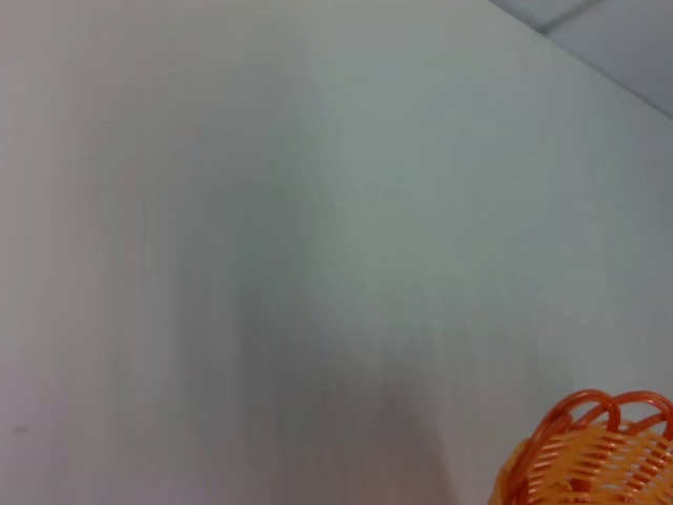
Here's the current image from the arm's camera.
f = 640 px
what depth is the spot at (375, 347) at
1: 153 millimetres 2: 265 millimetres
2
Where along the depth axis is the spot at (436, 48), counting from the camera?
1: 135 millimetres 2: 365 millimetres 3: 222 millimetres
2
I want the one farther from the camera, the spot at (598, 291) or the spot at (83, 312).
1: the spot at (83, 312) 2: the spot at (598, 291)
2
Measured from the camera, is the spot at (73, 173) farther than the spot at (503, 173)?
1: Yes 2: No
2
